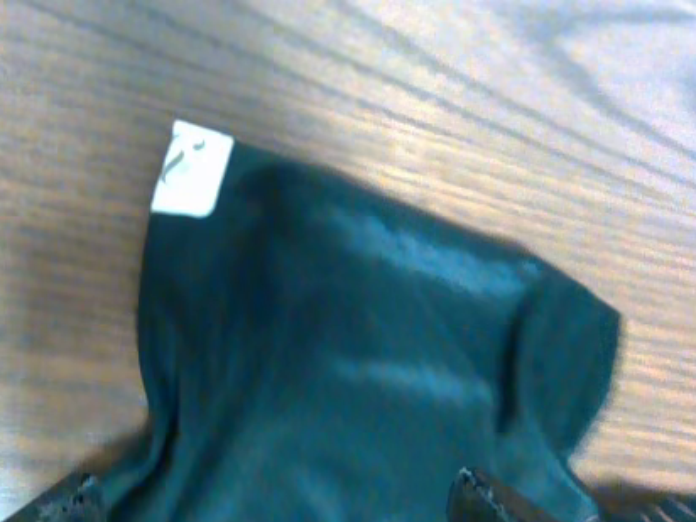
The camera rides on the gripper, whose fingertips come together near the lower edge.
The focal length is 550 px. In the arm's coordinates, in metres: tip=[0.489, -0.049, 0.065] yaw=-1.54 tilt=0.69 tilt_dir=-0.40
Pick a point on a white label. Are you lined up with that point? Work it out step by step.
White label: pixel (200, 149)
Spot straight below the gripper: (192, 454)
Offset right in the image ≈ -0.001 m
Offset up in the image ≈ 0.097 m
Image right, in the arm's axes = (cos(yaw), sin(yaw)) = (cos(-1.54), sin(-1.54)) = (0.031, -1.000)
Image up, in the arm's axes = (-sin(yaw), cos(yaw)) = (1.000, 0.031)
Move = offset right × image right + offset up × image up = -0.001 × (0.031, -1.000) + 0.097 × (1.000, 0.031) = (0.097, 0.004) m
Goal = tip + move = (0.489, -0.049) + (0.097, 0.004) = (0.586, -0.045) m
Length of the move = √(0.097² + 0.004²) = 0.097 m
Lined up (within 0.02 m)? 0.097 ≥ 0.02, so no
